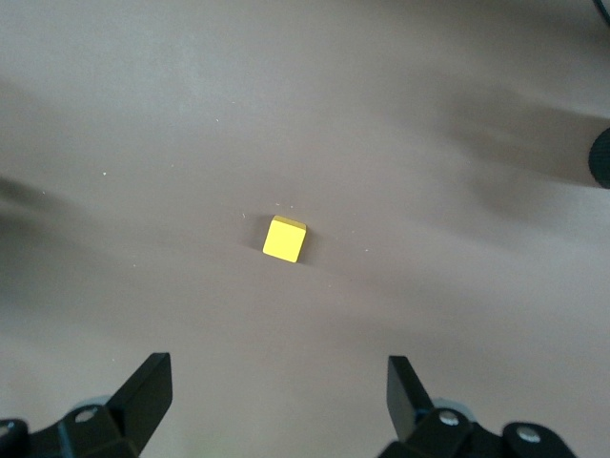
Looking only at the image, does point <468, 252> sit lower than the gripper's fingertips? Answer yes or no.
no
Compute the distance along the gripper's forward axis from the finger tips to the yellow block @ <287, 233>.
352 millimeters
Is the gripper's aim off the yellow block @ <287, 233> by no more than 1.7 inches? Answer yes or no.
yes
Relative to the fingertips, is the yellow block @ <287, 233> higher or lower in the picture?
higher
